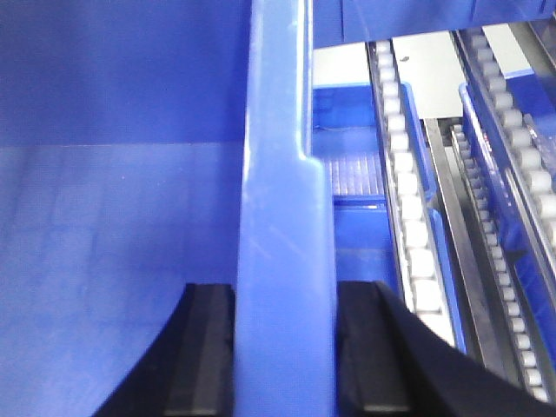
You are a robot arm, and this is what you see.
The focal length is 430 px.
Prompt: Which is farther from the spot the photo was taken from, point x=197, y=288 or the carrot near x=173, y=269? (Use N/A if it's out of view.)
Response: N/A

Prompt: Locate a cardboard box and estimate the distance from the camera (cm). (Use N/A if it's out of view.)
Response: N/A

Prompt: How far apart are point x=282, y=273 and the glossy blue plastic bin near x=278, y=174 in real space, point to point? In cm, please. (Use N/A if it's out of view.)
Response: 2.5 centimeters.

